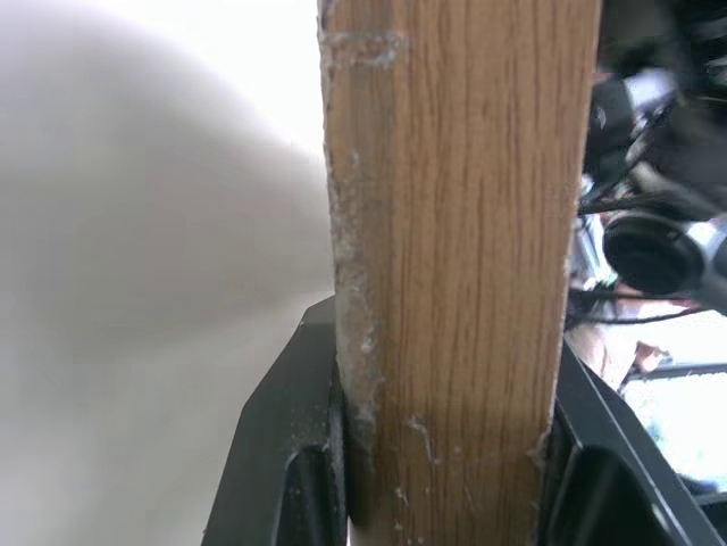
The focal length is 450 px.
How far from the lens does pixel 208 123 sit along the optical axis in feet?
0.57

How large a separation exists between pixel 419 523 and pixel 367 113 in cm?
5.7

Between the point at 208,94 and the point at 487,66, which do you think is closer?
the point at 487,66

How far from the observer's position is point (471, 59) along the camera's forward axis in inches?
2.18

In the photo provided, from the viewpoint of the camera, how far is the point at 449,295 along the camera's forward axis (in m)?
0.06

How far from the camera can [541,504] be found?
0.06 metres

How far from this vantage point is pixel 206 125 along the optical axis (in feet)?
0.57

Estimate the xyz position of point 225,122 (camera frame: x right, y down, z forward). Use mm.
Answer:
(-56, -62, 181)

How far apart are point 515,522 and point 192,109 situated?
17.1 centimetres

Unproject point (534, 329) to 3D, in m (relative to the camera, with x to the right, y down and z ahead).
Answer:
(0.022, 0.007, 0.058)

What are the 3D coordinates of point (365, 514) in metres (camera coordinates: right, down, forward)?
(0.000, 0.036, 0.066)

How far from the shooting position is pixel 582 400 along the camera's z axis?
64mm

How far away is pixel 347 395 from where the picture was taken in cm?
6.3

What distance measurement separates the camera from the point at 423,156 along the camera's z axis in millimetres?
56

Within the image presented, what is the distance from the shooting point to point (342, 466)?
0.206 ft

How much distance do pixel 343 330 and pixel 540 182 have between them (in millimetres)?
32

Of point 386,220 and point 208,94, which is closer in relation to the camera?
point 386,220
